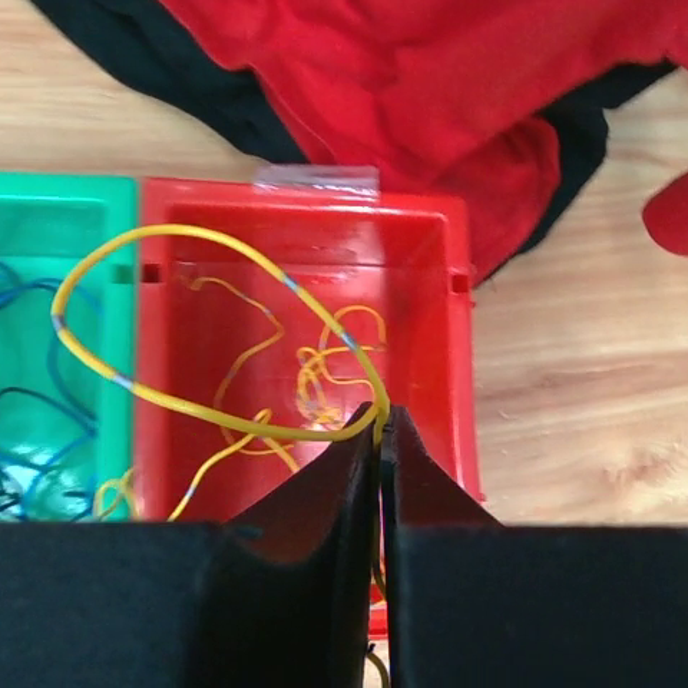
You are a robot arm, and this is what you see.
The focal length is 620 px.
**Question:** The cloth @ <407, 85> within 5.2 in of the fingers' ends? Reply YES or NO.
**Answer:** NO

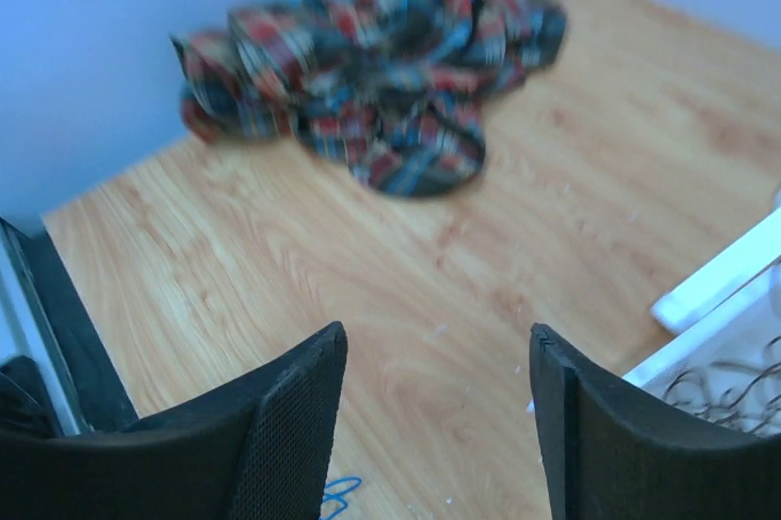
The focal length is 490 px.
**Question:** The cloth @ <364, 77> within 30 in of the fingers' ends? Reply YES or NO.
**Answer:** YES

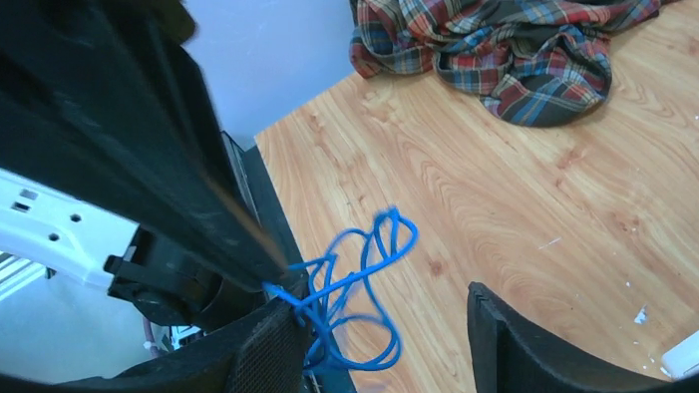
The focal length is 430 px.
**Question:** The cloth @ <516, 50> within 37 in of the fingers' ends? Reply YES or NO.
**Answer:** YES

